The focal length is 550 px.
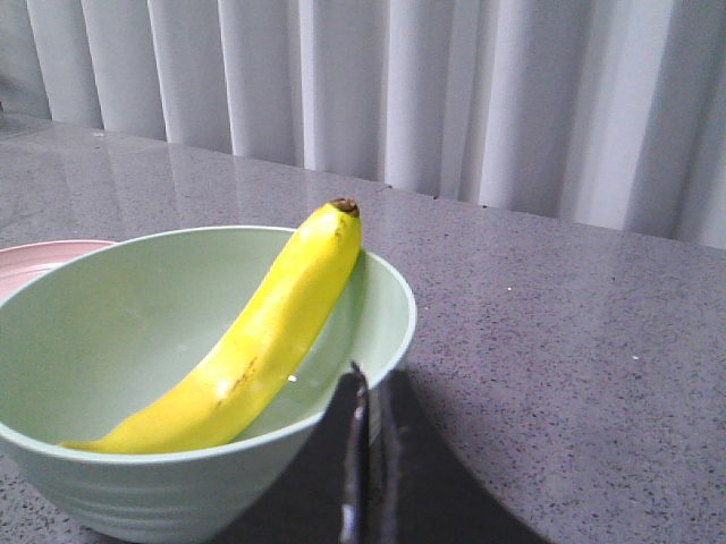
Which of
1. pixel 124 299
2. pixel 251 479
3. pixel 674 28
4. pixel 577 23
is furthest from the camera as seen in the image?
pixel 577 23

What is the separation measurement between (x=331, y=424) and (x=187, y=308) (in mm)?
267

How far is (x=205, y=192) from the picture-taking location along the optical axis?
710 mm

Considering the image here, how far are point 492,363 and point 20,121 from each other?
1.079 metres

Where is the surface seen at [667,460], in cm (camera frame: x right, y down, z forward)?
(16.3, 10.9, 30.4)

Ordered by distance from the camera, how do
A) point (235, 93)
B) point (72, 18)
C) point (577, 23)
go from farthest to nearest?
point (72, 18) > point (235, 93) > point (577, 23)

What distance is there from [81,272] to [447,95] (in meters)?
0.482

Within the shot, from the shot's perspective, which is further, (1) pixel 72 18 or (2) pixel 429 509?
(1) pixel 72 18

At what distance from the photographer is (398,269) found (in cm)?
51.5

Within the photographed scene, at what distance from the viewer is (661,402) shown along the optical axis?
1.137 feet

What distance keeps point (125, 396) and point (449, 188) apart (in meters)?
0.501

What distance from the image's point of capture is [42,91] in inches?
42.68

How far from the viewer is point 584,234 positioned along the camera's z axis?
0.595 m

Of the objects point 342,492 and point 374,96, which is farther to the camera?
point 374,96

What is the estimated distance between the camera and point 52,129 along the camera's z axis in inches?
40.08

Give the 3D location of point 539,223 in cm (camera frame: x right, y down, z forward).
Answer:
(19.1, -4.0, 61.7)

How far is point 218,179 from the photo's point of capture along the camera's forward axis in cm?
75.5

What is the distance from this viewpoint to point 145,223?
23.99 inches

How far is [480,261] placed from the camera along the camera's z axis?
531mm

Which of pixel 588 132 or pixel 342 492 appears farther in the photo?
pixel 588 132

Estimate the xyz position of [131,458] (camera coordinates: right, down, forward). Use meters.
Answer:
(-0.074, 0.062, 0.175)

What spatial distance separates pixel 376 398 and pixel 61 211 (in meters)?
0.653
